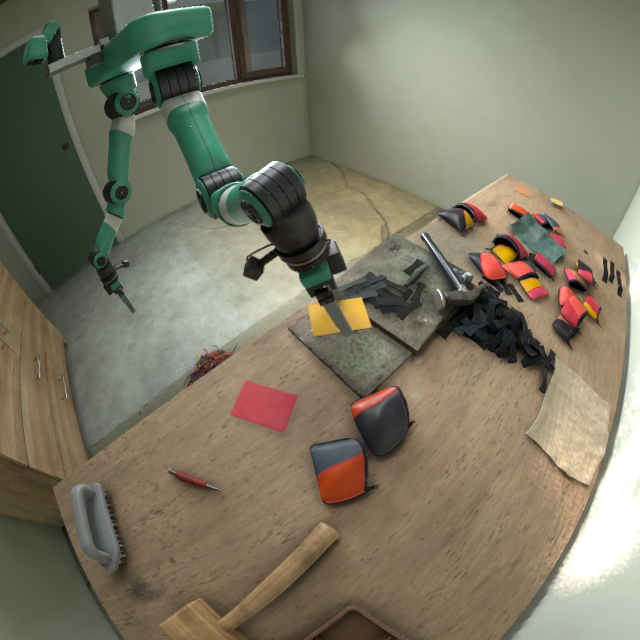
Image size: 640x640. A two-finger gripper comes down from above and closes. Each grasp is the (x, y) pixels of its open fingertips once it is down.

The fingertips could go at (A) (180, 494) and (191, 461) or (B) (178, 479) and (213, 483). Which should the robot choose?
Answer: A

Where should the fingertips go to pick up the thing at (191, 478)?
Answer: [[192, 492], [198, 470]]

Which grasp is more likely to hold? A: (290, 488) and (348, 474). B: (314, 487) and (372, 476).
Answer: B

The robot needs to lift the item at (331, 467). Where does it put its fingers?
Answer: [[313, 478], [370, 461]]

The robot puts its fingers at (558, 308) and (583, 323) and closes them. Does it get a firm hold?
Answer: Yes

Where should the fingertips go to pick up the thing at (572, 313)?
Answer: [[557, 307], [581, 325]]

